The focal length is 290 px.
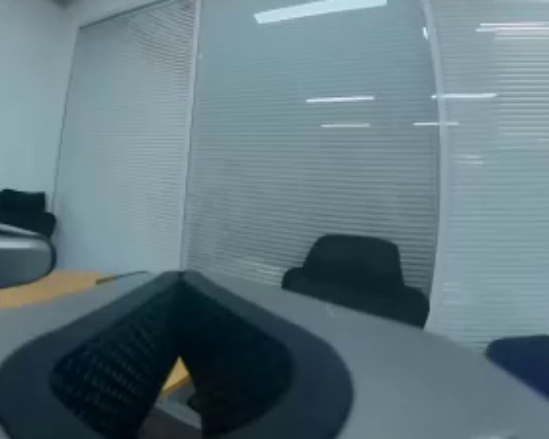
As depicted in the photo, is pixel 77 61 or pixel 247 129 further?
pixel 77 61

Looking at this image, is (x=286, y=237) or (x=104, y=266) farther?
(x=104, y=266)

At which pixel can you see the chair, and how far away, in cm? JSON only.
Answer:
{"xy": [360, 272], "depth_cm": 109.2}

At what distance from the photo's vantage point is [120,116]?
144.3 centimetres

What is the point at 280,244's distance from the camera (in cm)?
128.5

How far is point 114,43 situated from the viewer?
1418 millimetres

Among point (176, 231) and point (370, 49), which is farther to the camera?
point (176, 231)

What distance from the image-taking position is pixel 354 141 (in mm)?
1167

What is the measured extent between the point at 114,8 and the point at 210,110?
110.3cm

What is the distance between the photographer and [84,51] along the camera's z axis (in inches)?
58.69

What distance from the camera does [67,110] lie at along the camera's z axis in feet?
5.124

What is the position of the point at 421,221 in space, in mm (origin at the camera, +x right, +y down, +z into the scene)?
(541, 25, 1136)

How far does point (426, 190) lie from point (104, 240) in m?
1.583

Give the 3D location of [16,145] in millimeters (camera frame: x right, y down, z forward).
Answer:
(-1658, -393, 1404)

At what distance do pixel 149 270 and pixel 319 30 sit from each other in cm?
140.5

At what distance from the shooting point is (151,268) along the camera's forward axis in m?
1.441

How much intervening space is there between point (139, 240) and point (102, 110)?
83.6 cm

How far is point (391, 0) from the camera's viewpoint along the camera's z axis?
3.427ft
